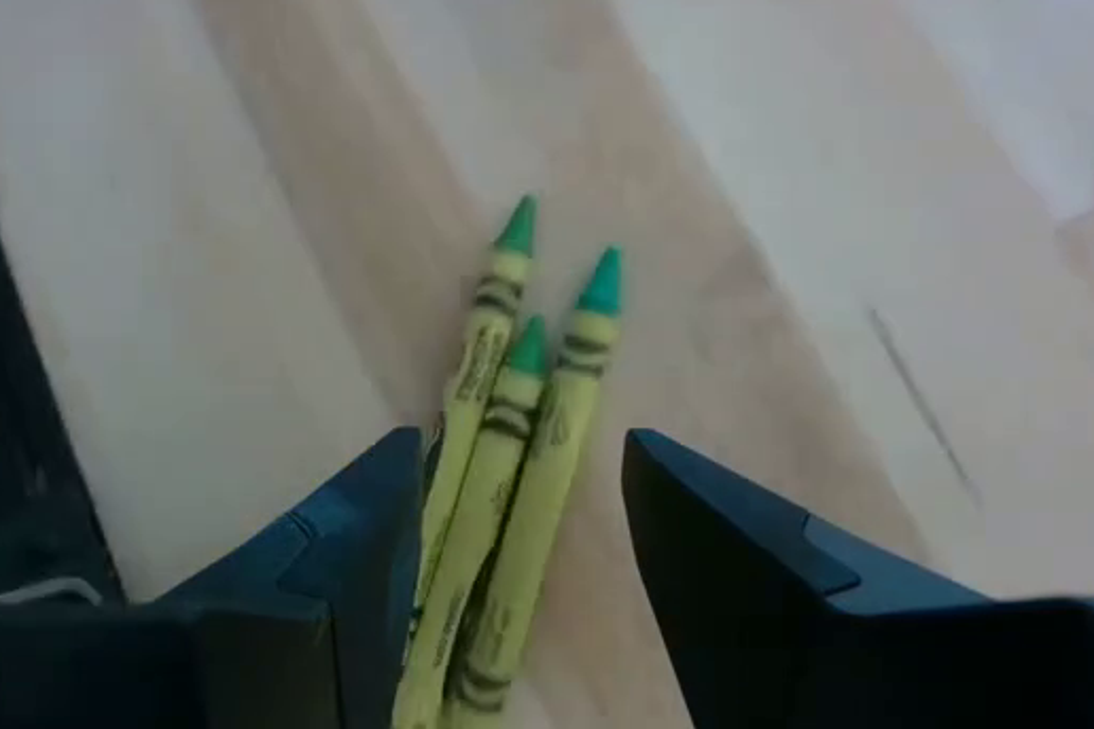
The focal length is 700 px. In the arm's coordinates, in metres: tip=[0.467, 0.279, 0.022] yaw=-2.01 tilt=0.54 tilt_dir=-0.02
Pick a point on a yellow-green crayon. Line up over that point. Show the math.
Yellow-green crayon: pixel (488, 662)
Going straight down, the gripper lands at: (550, 466)
Gap right in the picture ≈ -0.009 m
Gap up in the picture ≈ -0.032 m
Picture right, in the arm's axes = (cos(yaw), sin(yaw)) = (cos(-2.01), sin(-2.01)) = (-0.425, -0.905)
Picture up, in the arm's axes = (-sin(yaw), cos(yaw)) = (0.905, -0.425)
Move = gap right × picture right + gap up × picture up = -0.009 × (-0.425, -0.905) + (-0.032) × (0.905, -0.425) = (-0.025, 0.022) m
Target = tip + move = (0.467, 0.279) + (-0.025, 0.022) = (0.442, 0.301) m
Length of the move = √((-0.025)² + 0.022²) = 0.033 m
Lined up already (within 0.02 m)? 0.033 ≥ 0.02, so no
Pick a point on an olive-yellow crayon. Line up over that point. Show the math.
Olive-yellow crayon: pixel (488, 327)
Going straight down, the gripper lands at: (550, 466)
Gap right in the picture ≈ -0.010 m
Gap up in the picture ≈ 0.024 m
Picture right, in the arm's axes = (cos(yaw), sin(yaw)) = (cos(-2.01), sin(-2.01)) = (-0.425, -0.905)
Picture up, in the arm's axes = (-sin(yaw), cos(yaw)) = (0.905, -0.425)
Move = gap right × picture right + gap up × picture up = -0.010 × (-0.425, -0.905) + 0.024 × (0.905, -0.425) = (0.026, -0.001) m
Target = tip + move = (0.467, 0.279) + (0.026, -0.001) = (0.493, 0.278) m
Length of the move = √(0.026² + (-0.001)²) = 0.026 m
Lined up already (within 0.02 m)? 0.026 ≥ 0.02, so no
